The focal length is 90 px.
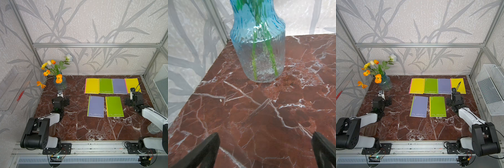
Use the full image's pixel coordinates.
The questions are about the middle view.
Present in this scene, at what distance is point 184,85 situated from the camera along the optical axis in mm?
333

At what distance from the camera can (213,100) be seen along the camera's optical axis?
0.260 meters

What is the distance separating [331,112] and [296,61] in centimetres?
15.7

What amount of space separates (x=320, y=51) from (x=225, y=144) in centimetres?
34.3

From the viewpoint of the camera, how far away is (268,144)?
0.167 metres

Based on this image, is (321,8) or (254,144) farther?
(321,8)

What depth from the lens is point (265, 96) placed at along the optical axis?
0.743 ft

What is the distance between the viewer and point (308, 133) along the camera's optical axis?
157mm

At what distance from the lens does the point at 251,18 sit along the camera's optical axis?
0.168 metres

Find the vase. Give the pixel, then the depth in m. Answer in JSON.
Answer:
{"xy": [259, 55], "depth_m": 0.192}

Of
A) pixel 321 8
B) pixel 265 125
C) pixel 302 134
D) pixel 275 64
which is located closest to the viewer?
pixel 302 134

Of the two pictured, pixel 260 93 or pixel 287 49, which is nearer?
pixel 260 93

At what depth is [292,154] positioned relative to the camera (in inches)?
5.81

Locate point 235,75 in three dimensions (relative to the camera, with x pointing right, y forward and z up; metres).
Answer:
(-0.048, 0.297, 0.025)

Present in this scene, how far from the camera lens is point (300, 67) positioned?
0.251m

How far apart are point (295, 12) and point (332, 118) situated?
1.167ft

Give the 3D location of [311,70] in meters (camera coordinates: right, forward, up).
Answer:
(0.162, 0.236, 0.035)

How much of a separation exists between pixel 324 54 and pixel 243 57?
245 millimetres
